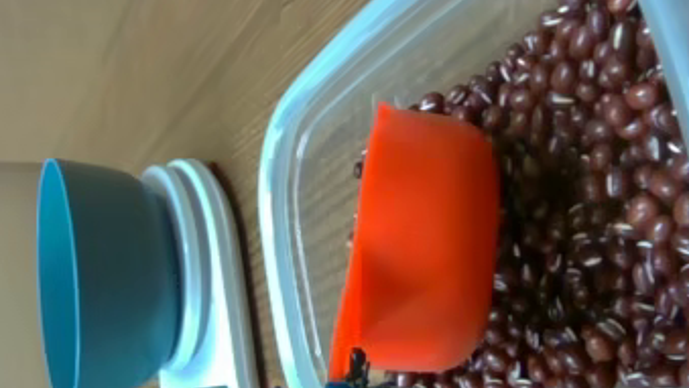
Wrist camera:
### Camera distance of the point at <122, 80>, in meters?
0.692 m

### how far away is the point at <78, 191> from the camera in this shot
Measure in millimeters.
382 mm

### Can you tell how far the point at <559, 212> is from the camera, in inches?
6.4 in

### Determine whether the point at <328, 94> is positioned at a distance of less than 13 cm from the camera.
No

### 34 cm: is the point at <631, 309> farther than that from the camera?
No

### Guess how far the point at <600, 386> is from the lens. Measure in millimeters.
156 mm

